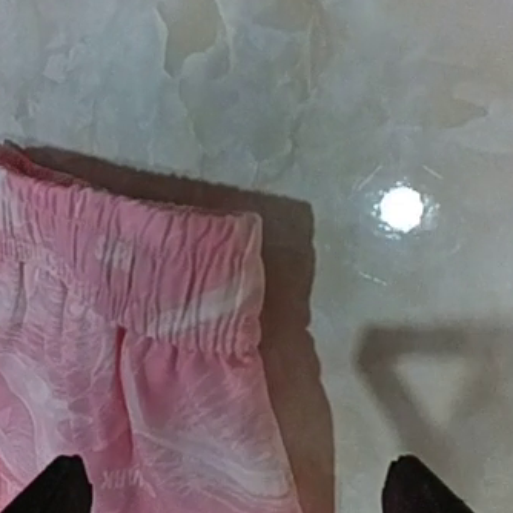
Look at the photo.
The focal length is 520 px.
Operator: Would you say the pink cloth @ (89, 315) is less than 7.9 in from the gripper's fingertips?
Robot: Yep.
